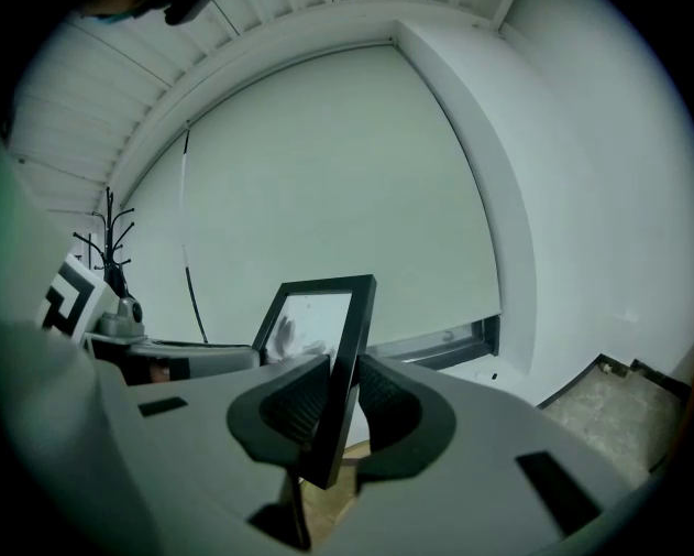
viewer distance to the spot at (377, 146) ... 24.8in
camera depth of the spot at (383, 204) ... 25.8in
distance the spot at (317, 224) to the spot at (377, 146) ... 17.8in
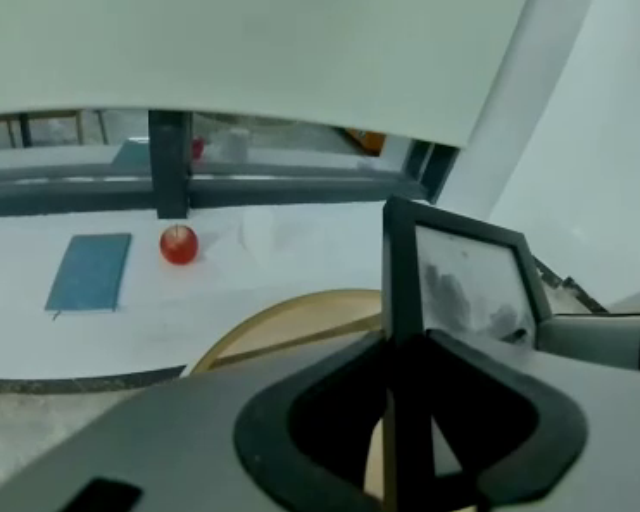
viewer distance to the spot at (354, 92) ... 20.7in
camera depth of the spot at (264, 69) ... 17.6in
distance the spot at (194, 166) to the spot at (376, 109) ... 22.1in
